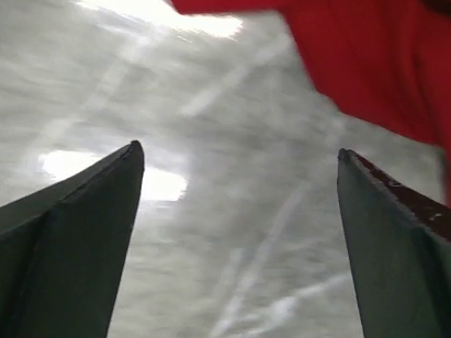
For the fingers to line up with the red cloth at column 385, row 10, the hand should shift 7.4 centimetres to the right.
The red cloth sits 23.0 centimetres from the camera.
